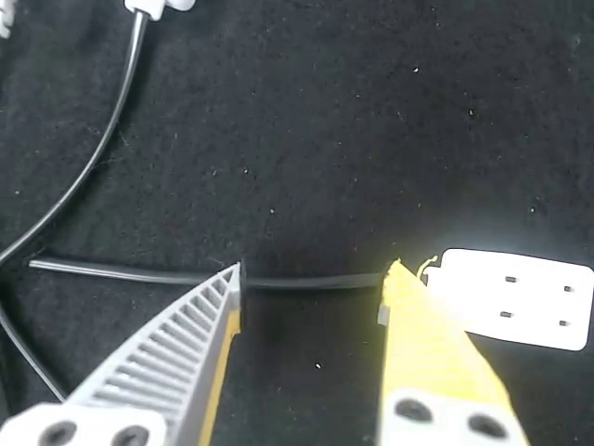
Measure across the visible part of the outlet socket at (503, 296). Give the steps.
Actual size ≈ 2.9 cm
Endpoints: (497, 339), (510, 253)
Size in the image = sqrt((510 - 497)^2 + (339 - 253)^2) = 87 px
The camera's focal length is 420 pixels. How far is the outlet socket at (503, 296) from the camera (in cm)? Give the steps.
Distance from the camera = focal length * actual size / size in the image = 420 * 2.9 / 87 = 14.0 cm
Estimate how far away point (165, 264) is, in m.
0.144
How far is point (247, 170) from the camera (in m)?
0.152
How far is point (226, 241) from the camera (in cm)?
14.8
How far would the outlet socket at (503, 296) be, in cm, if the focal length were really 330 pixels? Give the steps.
Distance from the camera = focal length * actual size / size in the image = 330 * 2.9 / 87 = 11.0 cm
